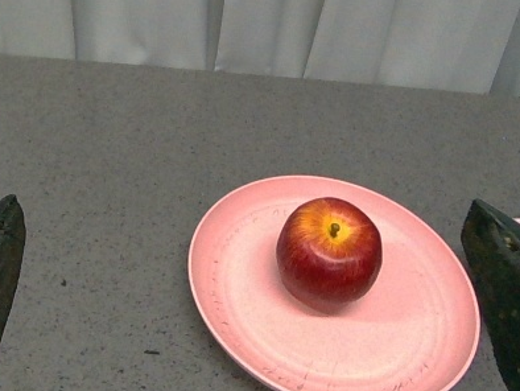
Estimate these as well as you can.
How far sideways must you move the gripper to be aligned with the plate near <386, 355>?
Answer:
For the fingers to line up with the plate near <386, 355>, the hand should shift 134 millimeters right.
To line the tool tip up with the apple near <330, 242>, do you move up or down in the image?
Answer:
From the wrist cam's viewpoint, getting the tool on the apple near <330, 242> means going down.
For alignment with the apple near <330, 242>, would you move the gripper left or right?
Answer:
To bring the tool in line with the apple near <330, 242>, nudge it right.
In the direction the fingers point, how far is the plate near <386, 355> ahead of the jaws?
Answer:
Looking down the gripper's axis, the fingertips are behind the plate near <386, 355> by 167 millimeters.
How far should I advance the hand so its fingertips are level with the apple near <330, 242>?
Answer:
Projected onto the approach axis, the distance from the fingertips to the apple near <330, 242> comes to 211 millimeters.
In the wrist image, what vertical offset does the plate near <386, 355> have from the end effector's pointing axis?
Answer:
In the gripper frame, the vertical correction needed to align with the plate near <386, 355> is 276 millimeters down.
